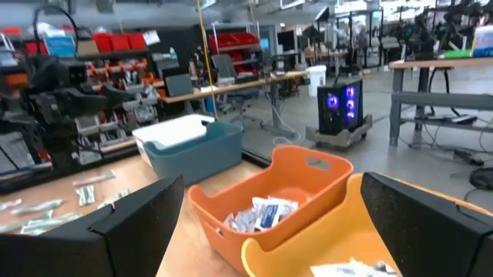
For alignment with the orange bin located at (293, 180), what lateral step should the arm take (inches)? Just the number. Positive means left.
-2.7
For alignment with the teal bin located at (201, 157), what lateral step should the arm take (inches)? Just the number. Use signs: + is left.
4.1
Would the hand remain short of the orange bin located at (293, 180) following a 9 in forward move along its axis?
Yes
How far does the hand have to reach forward to get level with the teal bin located at (201, 157) (inches)? Just the number.
14.1
